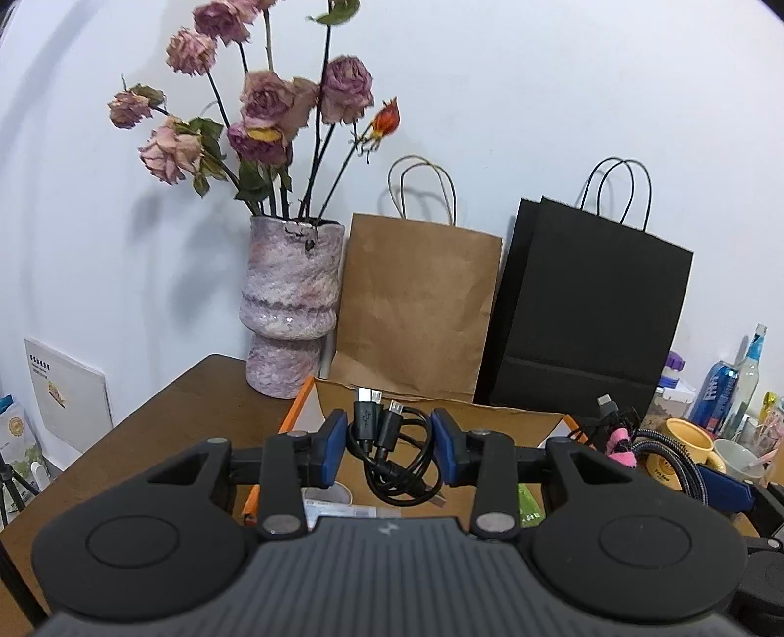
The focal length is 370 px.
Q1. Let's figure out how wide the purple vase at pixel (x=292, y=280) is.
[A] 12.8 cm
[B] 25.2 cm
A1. A

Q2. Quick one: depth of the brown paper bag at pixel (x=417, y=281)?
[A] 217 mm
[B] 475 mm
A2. B

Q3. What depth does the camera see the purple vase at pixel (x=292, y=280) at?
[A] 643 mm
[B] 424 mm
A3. B

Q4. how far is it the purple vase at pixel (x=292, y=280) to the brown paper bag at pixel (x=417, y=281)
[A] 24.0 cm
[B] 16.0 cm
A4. B

